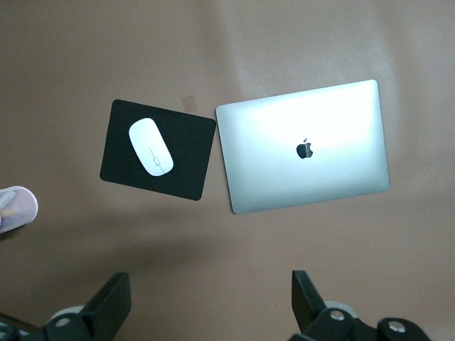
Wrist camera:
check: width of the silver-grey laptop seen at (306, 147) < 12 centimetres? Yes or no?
no
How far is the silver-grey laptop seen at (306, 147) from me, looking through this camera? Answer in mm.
It's 521 millimetres away.
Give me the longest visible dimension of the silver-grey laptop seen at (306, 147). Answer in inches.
11.9 inches, roughly.
